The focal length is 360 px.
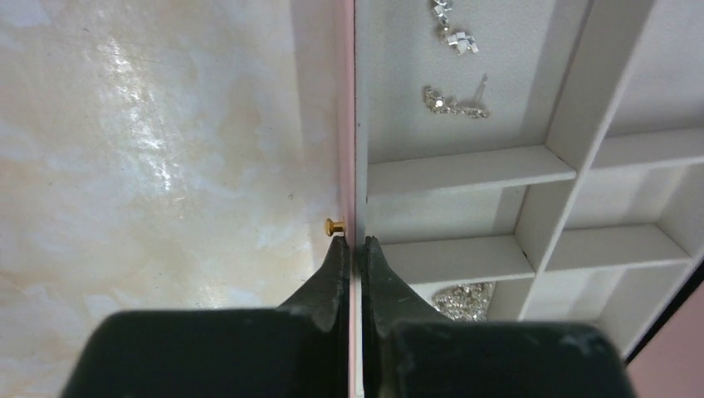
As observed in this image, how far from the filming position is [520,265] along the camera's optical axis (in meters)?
0.167

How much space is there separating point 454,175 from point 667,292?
144 millimetres

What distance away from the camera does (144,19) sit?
107mm

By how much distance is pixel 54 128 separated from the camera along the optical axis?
0.394 feet

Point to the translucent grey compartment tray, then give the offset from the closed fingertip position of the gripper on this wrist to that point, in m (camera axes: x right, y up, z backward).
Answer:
[464, 162], offset (0.042, 0.034, 0.009)

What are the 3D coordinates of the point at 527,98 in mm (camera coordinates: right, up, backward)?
(64, 38, -134)

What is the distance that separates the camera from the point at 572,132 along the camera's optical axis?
13.4 cm

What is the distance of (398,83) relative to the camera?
0.404ft

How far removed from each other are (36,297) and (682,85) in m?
0.287

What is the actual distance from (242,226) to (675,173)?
0.195m

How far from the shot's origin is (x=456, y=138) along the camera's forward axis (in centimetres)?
13.9

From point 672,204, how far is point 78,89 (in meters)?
0.248

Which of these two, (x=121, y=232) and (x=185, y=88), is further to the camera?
(x=121, y=232)

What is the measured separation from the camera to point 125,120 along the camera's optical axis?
0.402 feet

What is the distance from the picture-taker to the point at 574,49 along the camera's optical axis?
0.413 feet

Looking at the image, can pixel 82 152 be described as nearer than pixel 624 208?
Yes

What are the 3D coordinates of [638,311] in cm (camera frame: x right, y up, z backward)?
(15.7, -6.3, -19.9)

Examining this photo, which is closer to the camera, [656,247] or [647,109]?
[647,109]
